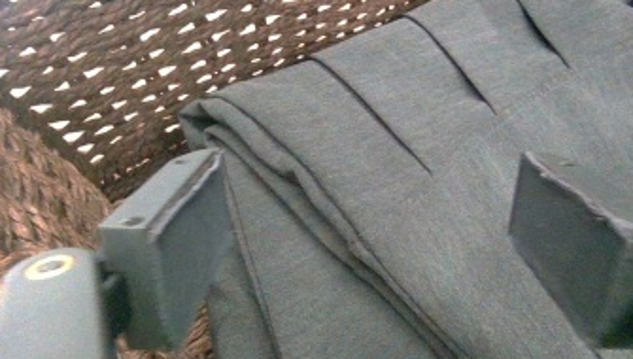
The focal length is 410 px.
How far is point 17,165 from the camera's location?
13.3cm

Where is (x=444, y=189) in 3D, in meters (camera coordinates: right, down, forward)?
(0.057, 0.005, 0.179)

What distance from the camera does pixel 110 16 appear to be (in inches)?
6.09

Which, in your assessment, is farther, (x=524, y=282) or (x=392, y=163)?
(x=392, y=163)

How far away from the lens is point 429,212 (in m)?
0.173

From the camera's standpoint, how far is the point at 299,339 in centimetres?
15.9

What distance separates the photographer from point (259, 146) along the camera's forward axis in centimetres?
18.2

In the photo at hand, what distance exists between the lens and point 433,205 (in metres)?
0.175

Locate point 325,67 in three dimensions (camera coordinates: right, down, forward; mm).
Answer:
(5, -57, 210)

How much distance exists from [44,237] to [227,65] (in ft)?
0.385

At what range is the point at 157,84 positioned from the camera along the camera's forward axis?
0.632 ft

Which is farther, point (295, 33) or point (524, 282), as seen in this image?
point (295, 33)

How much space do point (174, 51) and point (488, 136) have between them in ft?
0.487

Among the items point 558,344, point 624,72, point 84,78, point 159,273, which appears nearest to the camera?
point 159,273

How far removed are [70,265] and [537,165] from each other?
0.323 ft

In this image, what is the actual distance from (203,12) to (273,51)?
48 mm

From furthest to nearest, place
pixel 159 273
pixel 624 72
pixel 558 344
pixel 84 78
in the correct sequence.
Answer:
1. pixel 624 72
2. pixel 84 78
3. pixel 558 344
4. pixel 159 273

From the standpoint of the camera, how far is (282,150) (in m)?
0.180

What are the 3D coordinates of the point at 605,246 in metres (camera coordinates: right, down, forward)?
(0.055, 0.013, 0.074)

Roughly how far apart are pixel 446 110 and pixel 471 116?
12 millimetres

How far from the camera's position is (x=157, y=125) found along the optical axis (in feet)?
0.703

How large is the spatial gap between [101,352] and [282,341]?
0.110 m

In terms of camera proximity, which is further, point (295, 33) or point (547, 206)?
point (295, 33)
